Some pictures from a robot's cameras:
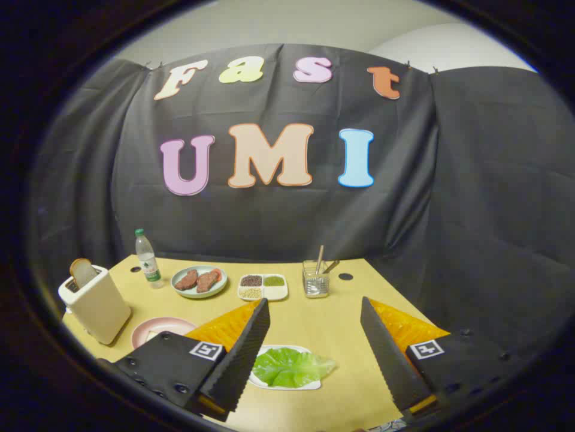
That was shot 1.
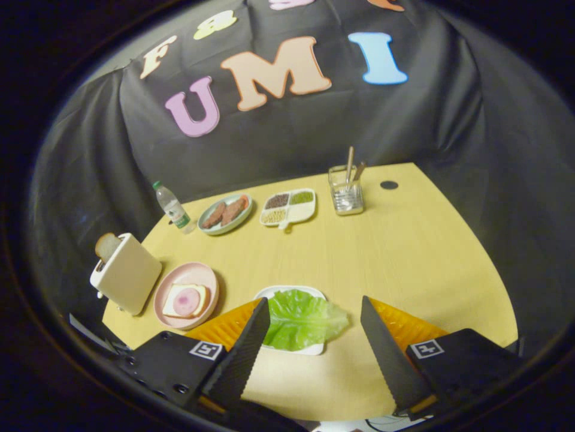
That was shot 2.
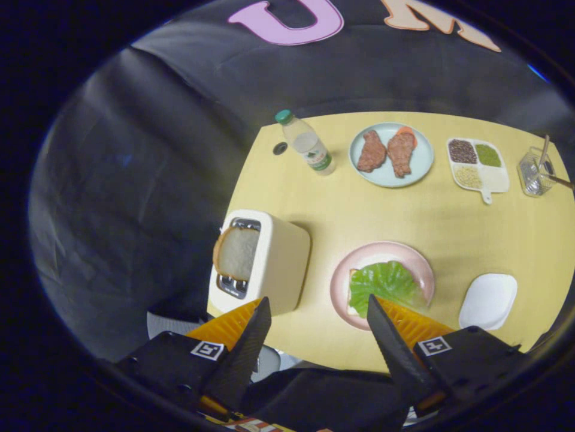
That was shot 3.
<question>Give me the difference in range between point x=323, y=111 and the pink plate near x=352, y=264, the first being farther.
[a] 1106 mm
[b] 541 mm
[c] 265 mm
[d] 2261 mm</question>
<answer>[c]</answer>
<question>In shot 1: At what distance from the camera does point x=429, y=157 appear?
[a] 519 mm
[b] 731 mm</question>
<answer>[b]</answer>
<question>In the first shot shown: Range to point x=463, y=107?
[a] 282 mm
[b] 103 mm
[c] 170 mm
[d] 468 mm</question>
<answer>[d]</answer>
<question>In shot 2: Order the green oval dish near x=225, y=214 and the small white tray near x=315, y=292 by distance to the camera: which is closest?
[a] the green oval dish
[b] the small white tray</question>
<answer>[b]</answer>
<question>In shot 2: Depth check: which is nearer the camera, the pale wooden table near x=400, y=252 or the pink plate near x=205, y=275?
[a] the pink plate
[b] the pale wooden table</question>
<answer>[b]</answer>
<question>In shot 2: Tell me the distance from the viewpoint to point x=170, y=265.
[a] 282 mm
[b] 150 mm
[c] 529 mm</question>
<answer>[c]</answer>
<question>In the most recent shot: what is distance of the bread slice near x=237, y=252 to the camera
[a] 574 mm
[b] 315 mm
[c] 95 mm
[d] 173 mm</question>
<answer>[b]</answer>
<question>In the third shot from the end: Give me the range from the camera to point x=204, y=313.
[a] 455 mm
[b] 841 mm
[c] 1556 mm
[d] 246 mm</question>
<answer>[a]</answer>
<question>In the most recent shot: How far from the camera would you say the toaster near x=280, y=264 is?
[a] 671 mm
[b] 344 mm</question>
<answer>[b]</answer>
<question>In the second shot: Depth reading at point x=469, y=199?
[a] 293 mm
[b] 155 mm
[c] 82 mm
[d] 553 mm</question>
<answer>[d]</answer>
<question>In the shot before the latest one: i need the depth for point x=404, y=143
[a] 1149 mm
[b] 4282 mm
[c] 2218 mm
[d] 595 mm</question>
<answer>[d]</answer>
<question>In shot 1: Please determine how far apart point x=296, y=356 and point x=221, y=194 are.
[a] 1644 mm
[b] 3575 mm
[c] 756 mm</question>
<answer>[c]</answer>
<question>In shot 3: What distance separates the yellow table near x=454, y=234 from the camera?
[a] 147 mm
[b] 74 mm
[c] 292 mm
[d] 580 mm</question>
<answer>[c]</answer>
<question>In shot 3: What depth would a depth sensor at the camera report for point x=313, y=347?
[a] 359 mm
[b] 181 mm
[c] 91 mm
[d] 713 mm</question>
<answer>[a]</answer>
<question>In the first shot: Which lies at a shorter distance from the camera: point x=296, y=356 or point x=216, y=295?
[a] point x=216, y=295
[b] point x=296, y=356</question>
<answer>[b]</answer>
